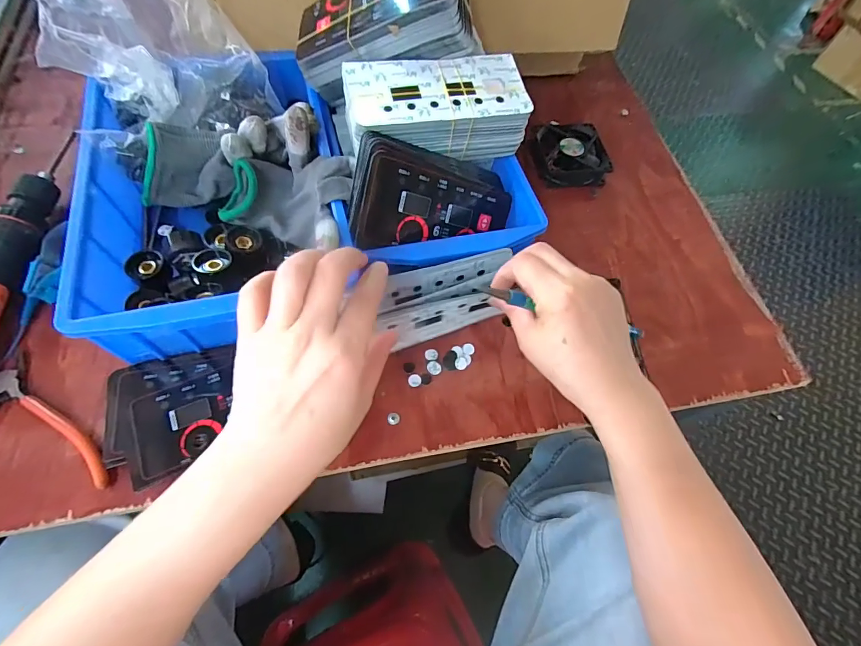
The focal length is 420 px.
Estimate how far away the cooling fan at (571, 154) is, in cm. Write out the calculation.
Edge pixels: (531, 154), (608, 154)
True size ≈ 9.3 cm
Apparent size = 608 - 531 = 77 px
Distance = focal length × true size / apparent size = 420 × 9.3 / 77 = 50.7 cm
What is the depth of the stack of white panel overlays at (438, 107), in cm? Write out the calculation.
Edge pixels: (345, 113), (532, 104)
True size ≈ 16.9 cm
Apparent size = √((532 - 345)² + (113 - 104)²) = 187 px
Distance = focal length × true size / apparent size = 420 × 16.9 / 187 = 38.0 cm
